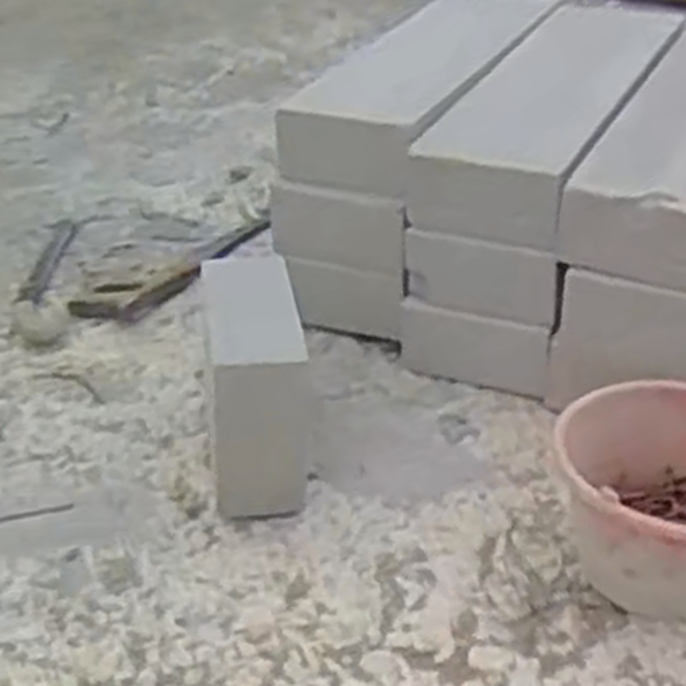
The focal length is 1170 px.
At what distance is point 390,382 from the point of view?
154.8 centimetres

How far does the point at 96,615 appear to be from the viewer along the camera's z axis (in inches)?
46.98

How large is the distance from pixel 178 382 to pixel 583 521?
54.5 cm

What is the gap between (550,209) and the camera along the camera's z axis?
4.557 feet

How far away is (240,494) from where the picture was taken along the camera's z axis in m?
1.335

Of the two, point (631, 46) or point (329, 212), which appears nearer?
point (329, 212)

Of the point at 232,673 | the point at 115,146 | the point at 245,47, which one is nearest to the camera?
the point at 232,673

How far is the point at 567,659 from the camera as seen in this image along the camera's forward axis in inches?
45.59

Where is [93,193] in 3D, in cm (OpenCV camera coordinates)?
(-41.5, -24.9, 195.6)

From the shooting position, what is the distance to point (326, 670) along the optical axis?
1.140 m

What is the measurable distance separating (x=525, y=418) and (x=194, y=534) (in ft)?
1.458

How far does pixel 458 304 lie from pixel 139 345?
0.436m

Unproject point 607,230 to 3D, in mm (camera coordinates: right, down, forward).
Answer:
(305, -130, 1343)

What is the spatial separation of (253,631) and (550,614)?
0.306 meters

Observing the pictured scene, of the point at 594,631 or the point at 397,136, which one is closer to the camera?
the point at 594,631

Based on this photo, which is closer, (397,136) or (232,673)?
(232,673)

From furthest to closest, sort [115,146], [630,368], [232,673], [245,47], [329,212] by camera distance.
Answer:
1. [245,47]
2. [115,146]
3. [329,212]
4. [630,368]
5. [232,673]

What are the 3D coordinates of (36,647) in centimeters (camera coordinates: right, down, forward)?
(-30.0, 29.9, 115.3)

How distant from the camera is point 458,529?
1313mm

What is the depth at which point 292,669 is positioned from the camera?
1.140 metres

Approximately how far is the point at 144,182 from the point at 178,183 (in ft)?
0.187

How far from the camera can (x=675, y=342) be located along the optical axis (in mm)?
1382

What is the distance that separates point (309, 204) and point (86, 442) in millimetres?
427
